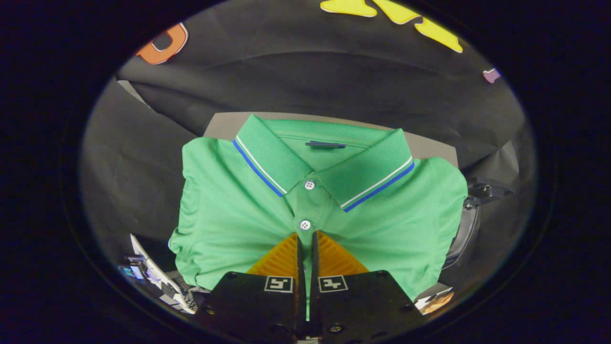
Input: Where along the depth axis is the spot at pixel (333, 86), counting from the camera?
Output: 47.6 cm
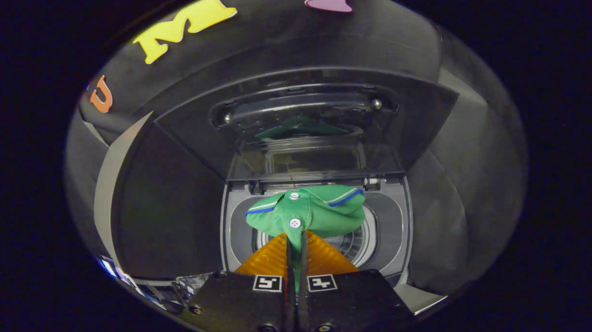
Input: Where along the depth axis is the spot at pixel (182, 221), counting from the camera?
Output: 22.2 cm
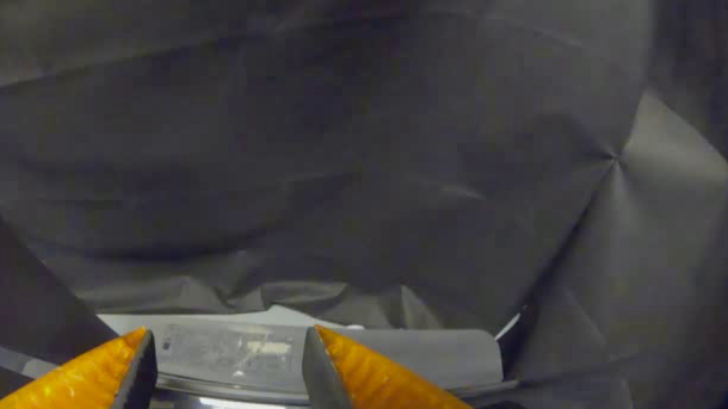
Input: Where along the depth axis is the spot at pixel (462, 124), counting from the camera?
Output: 57.7 cm
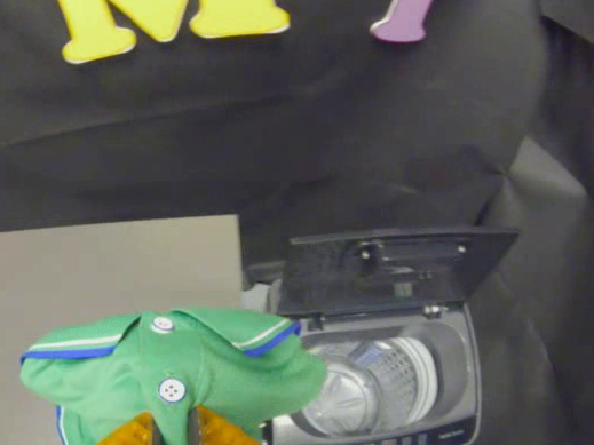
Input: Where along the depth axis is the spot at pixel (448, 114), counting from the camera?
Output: 79.0 cm
